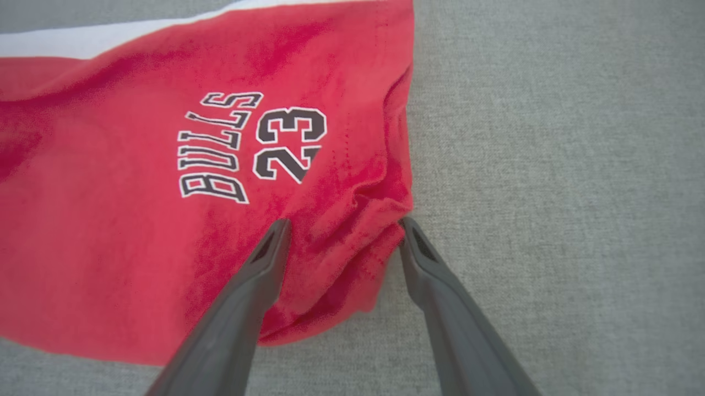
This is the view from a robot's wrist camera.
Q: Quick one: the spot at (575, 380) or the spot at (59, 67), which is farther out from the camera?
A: the spot at (59, 67)
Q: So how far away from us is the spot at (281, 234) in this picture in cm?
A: approx. 9.4 centimetres
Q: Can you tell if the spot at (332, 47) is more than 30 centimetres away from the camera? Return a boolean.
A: false
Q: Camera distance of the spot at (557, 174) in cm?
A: approx. 11.6 centimetres
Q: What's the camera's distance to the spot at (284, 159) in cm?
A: approx. 12.0 centimetres
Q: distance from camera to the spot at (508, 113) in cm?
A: approx. 12.5 centimetres
